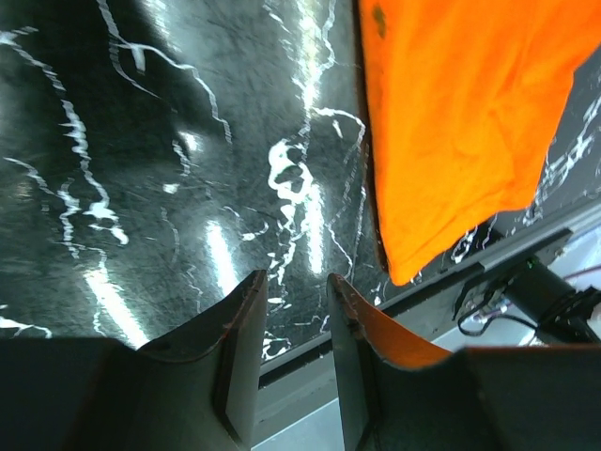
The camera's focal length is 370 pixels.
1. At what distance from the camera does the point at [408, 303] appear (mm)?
391 millimeters
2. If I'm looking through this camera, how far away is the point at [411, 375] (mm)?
43 millimeters
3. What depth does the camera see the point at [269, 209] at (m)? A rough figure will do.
0.21 meters
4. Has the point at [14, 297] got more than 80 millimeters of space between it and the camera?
yes
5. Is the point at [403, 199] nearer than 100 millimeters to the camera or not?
no
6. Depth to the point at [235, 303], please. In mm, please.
103 millimeters
